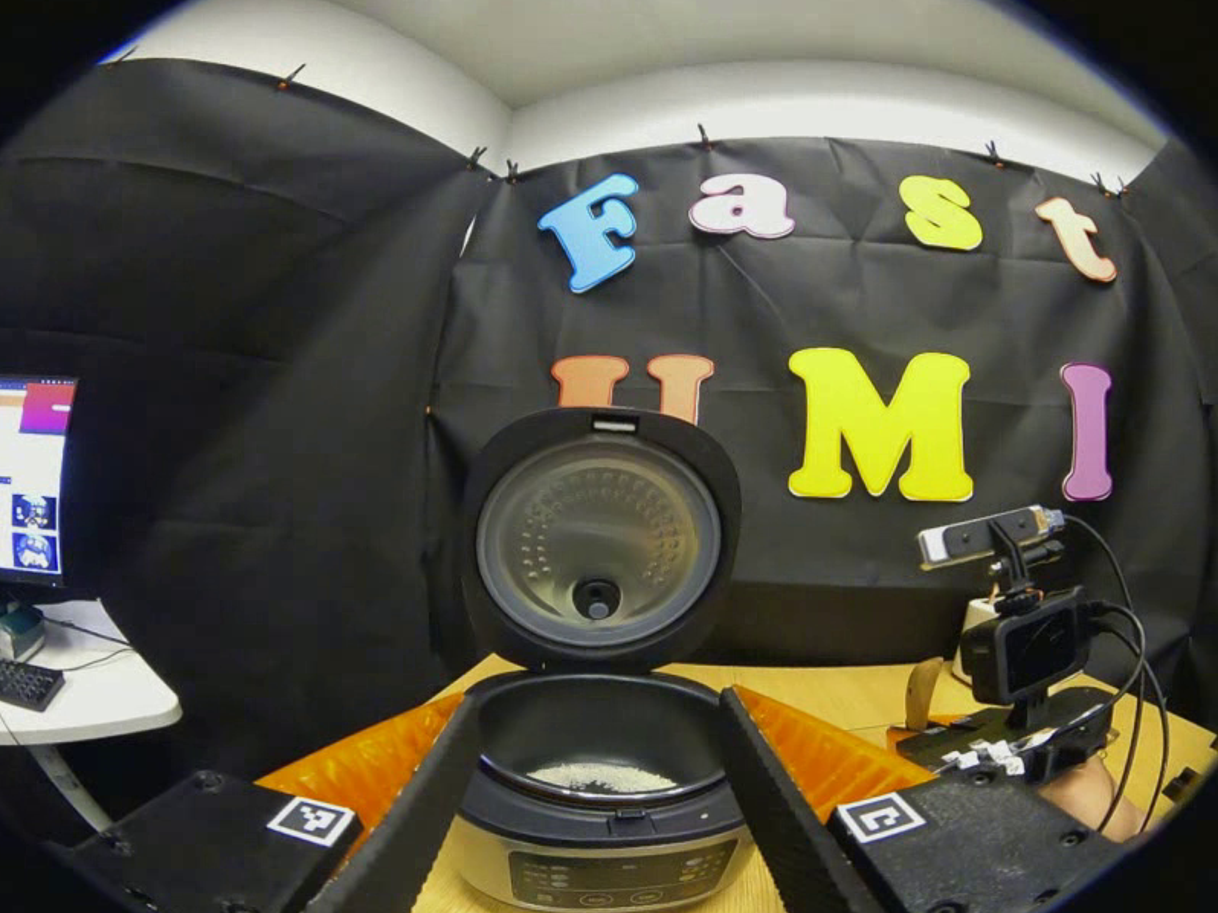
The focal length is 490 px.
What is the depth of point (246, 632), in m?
0.710
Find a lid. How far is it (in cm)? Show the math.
Pixel: (599, 539)
Opposite edges: (467, 536), (735, 542)
Size in pixels = √((735 - 467)² + (542 - 536)²) = 268 px
Actual size ≈ 22.3 cm
Depth = focal length · actual size / size in pixels = 490 · 22.3 / 268 = 40.8 cm
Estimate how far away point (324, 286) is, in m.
0.786
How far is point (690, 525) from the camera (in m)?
0.387
